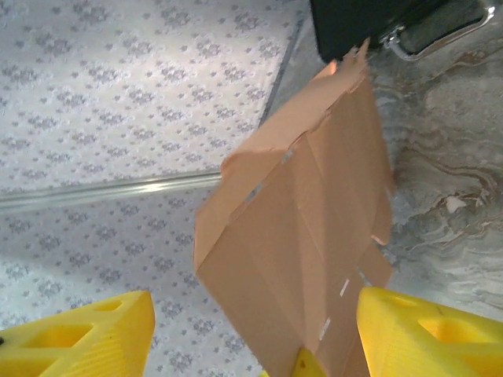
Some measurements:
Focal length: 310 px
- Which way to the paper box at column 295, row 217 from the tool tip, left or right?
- Right.
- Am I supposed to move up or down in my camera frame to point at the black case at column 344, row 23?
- Up.
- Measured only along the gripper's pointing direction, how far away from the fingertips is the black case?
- 35.5 cm.
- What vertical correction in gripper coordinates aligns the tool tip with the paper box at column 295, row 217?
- 4.0 cm down.
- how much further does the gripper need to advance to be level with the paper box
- 12.0 cm.
